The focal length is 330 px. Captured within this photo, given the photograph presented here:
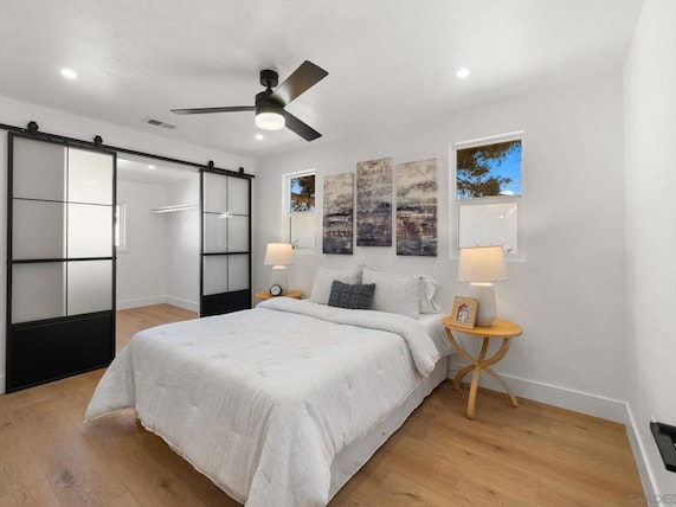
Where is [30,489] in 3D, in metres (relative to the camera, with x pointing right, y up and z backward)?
(-1.67, -1.28, -1.77)

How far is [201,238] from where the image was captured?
434cm

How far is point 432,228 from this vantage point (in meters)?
3.31

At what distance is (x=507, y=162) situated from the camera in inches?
119

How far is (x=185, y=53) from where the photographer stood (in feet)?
7.38

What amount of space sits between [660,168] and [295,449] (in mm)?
2102

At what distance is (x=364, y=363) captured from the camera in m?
1.98

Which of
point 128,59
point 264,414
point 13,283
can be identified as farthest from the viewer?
point 13,283

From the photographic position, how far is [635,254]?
209cm

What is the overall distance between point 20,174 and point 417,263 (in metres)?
3.86

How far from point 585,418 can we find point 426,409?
119cm

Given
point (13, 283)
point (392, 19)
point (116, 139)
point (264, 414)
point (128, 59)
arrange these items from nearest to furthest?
point (264, 414) → point (392, 19) → point (128, 59) → point (13, 283) → point (116, 139)

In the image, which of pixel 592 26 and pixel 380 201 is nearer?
pixel 592 26

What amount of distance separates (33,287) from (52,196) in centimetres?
89

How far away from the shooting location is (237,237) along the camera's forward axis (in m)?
4.85

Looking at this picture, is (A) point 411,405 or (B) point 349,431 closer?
(B) point 349,431

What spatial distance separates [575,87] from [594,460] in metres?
2.70

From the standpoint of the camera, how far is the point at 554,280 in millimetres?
2710

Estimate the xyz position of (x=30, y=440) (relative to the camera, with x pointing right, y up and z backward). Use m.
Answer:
(-2.07, -1.26, -2.21)

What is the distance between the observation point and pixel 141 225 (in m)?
6.48

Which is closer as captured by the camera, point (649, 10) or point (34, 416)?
point (649, 10)

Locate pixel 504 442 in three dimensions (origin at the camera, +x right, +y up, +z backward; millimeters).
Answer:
(1133, -1281, -2218)

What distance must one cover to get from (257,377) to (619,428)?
8.70 ft
